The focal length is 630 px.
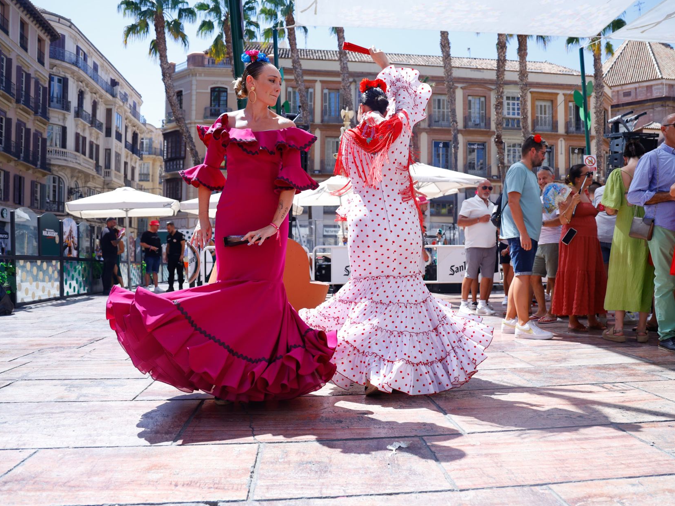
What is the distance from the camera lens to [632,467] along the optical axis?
7.30 ft

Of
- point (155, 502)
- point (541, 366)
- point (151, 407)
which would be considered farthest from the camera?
point (541, 366)

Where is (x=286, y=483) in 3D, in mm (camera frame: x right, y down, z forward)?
(-171, 773, 2107)

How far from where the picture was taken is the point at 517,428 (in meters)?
2.76

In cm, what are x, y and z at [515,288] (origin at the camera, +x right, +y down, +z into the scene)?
(158, 32, 552)

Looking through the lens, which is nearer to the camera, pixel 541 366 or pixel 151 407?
pixel 151 407

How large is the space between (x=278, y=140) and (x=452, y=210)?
119 feet

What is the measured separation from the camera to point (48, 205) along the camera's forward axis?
139 feet

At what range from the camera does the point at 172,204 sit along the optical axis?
14333mm

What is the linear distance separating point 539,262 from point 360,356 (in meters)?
4.22

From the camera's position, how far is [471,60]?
46675mm

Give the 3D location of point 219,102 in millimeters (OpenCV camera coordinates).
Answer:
(-8098, -10334, 43392)

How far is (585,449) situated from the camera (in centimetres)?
244

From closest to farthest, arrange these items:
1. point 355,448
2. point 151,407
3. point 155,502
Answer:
point 155,502
point 355,448
point 151,407

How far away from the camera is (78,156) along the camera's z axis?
44.8 meters

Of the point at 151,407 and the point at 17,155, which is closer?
the point at 151,407

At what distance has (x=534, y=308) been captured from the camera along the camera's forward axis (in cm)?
909

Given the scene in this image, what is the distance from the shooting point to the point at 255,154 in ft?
10.7

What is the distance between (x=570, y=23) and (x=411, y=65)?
35.1 m

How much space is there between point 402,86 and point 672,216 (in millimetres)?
2549

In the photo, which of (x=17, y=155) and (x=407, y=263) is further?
(x=17, y=155)

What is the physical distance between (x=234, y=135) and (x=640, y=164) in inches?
136

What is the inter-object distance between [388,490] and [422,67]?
42.4 m
